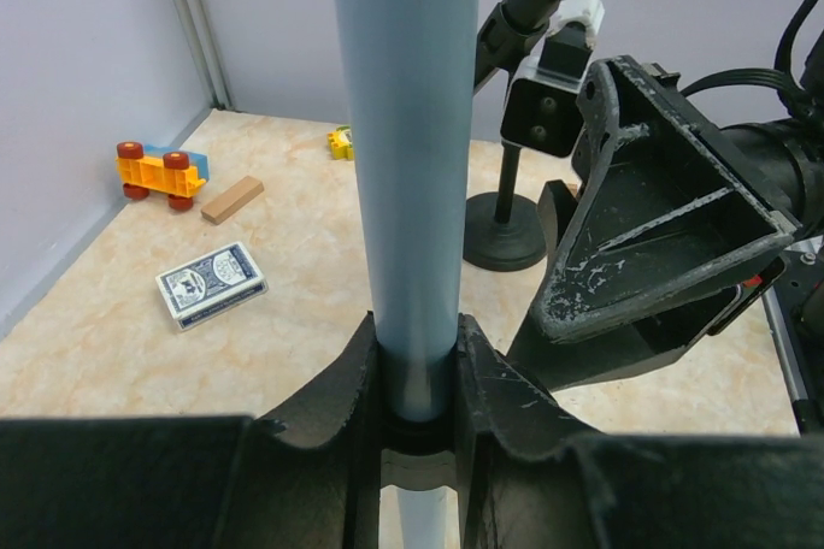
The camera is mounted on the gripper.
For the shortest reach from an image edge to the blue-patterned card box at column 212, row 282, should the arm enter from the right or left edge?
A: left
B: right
A
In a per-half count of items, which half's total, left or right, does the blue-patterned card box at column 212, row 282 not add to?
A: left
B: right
B
